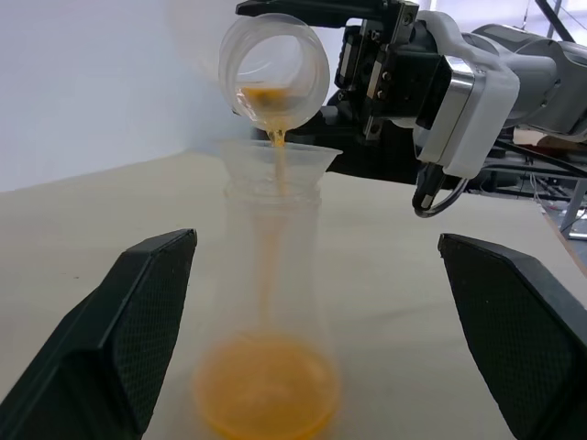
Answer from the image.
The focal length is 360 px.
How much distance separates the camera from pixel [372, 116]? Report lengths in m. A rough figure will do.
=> 0.19
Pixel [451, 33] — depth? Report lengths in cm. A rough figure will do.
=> 17
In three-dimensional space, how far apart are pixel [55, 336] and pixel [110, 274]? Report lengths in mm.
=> 14
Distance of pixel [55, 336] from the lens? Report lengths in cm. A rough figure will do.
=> 6
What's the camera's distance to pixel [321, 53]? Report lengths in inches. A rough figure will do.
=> 7
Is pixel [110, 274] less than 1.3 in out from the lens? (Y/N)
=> N.
